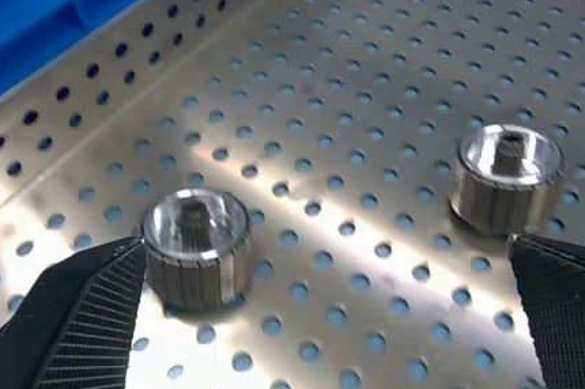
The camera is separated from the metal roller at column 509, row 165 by 20.4 centimetres.
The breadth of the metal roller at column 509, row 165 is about 3.7 centimetres.
